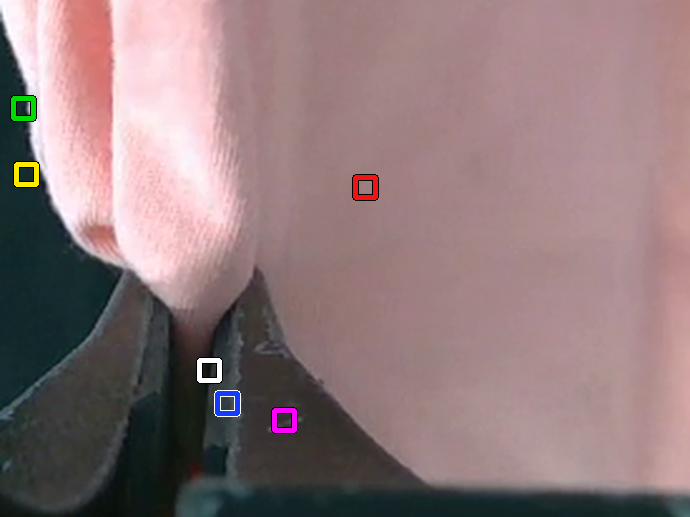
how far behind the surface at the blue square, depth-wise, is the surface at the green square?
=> It's 20.4 centimeters farther away.
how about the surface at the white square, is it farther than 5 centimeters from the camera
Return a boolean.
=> true
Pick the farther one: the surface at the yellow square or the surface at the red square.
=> The surface at the yellow square is deeper.
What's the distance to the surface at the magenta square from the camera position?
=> I'd say 8.8 centimeters.
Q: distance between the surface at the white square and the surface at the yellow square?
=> Around 21.3 centimeters.
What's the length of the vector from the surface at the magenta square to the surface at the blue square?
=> They're about 0.7 centimeters apart.
